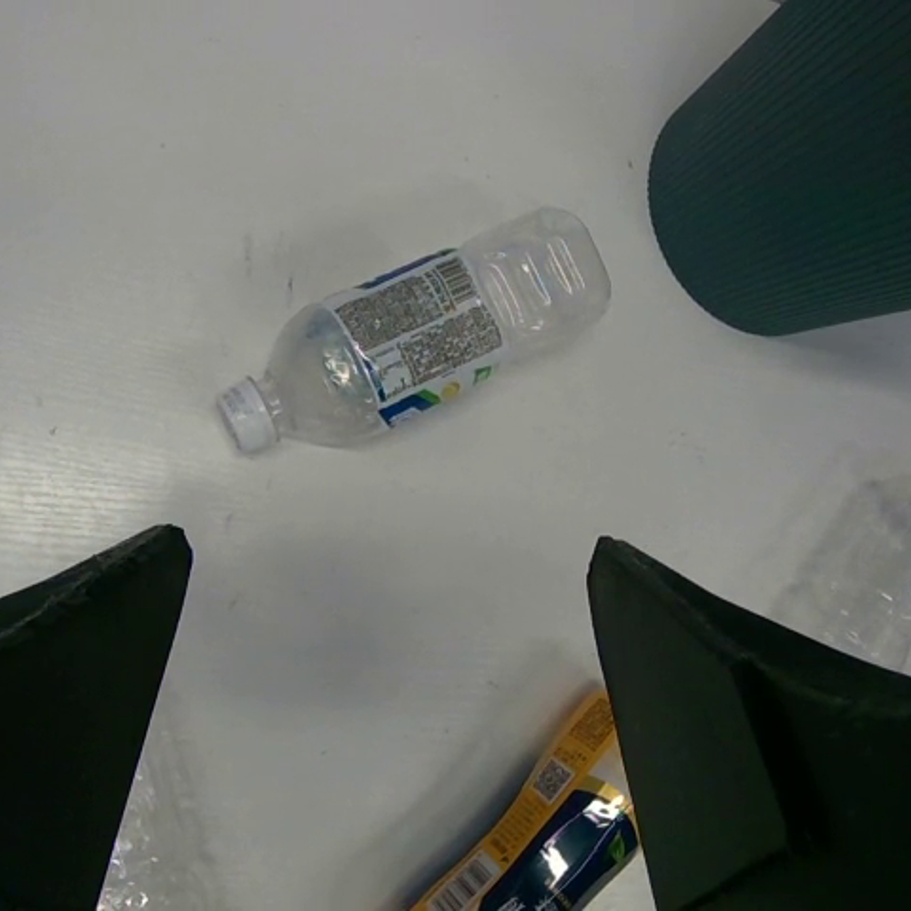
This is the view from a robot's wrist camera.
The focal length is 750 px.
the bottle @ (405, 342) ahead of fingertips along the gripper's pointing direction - 17 centimeters.
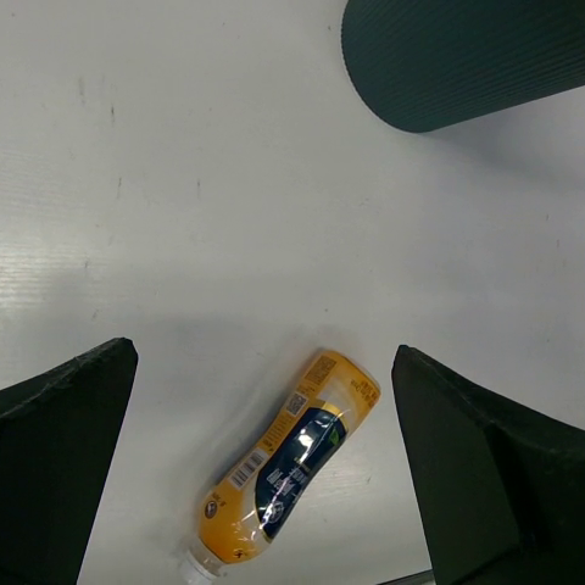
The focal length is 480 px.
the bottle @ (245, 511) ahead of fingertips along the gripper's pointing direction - 2 centimeters.
